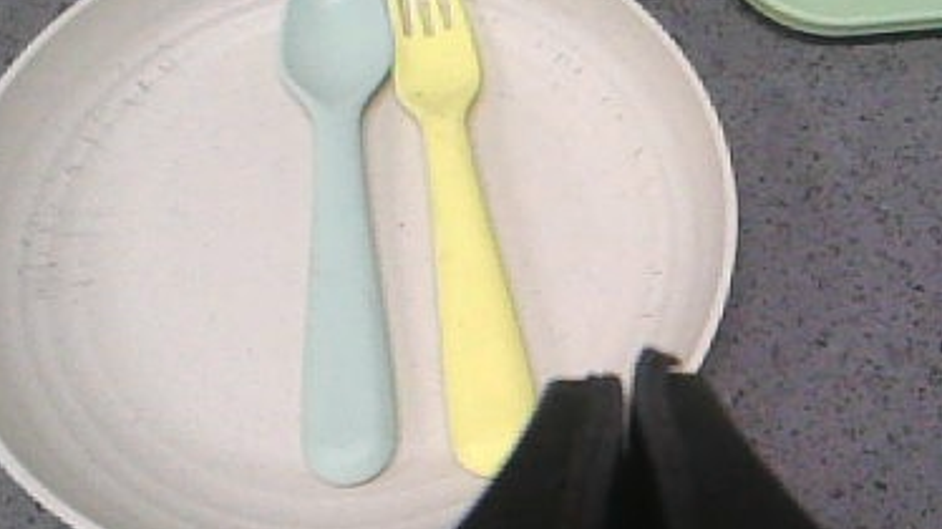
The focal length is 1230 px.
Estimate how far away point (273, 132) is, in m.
0.362
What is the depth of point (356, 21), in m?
0.370
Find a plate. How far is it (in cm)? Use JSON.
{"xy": [122, 233], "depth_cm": 33.9}
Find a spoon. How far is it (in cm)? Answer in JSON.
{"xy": [333, 31], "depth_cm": 36.8}
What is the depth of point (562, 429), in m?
0.107
